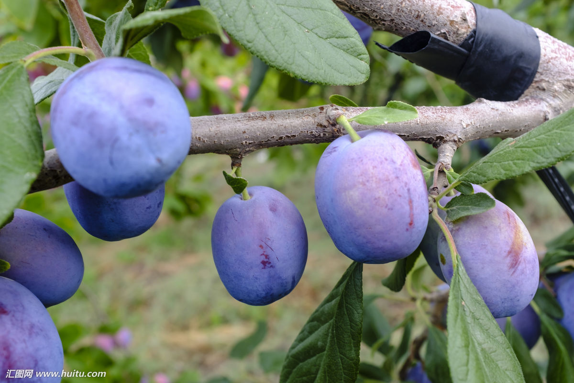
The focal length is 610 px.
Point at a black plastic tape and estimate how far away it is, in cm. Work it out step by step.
Position in the image: (431, 53)
Edge pixels: (375, 43), (465, 61)
Size in pixels = √((465 - 375)² + (61 - 43)²) = 92 px
Real size ≈ 3.9 cm
Distance = focal length · real size / size in pixels = 610 · 3.9 / 92 = 25.9 cm
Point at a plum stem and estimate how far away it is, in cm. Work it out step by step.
Position in the image: (58, 51)
Edge pixels: (22, 58), (92, 50)
Size in pixels = √((92 - 22)² + (58 - 50)²) = 70 px
Real size ≈ 2.4 cm
Distance = focal length · real size / size in pixels = 610 · 2.4 / 70 = 20.9 cm
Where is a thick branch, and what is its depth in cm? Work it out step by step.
Position in the image: (327, 130)
Edge pixels: (46, 154), (553, 110)
Size in pixels = √((553 - 46)² + (154 - 110)²) = 509 px
Real size ≈ 19.6 cm
Distance = focal length · real size / size in pixels = 610 · 19.6 / 509 = 23.5 cm
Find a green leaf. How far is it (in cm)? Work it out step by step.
Position in the image: (175, 16)
Edge pixels: (121, 28), (218, 21)
Size in pixels = √((218 - 121)² + (28 - 21)²) = 97 px
Real size ≈ 2.9 cm
Distance = focal length · real size / size in pixels = 610 · 2.9 / 97 = 18.2 cm
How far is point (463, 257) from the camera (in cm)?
22.5
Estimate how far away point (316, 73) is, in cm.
20.9
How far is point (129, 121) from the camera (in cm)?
17.3
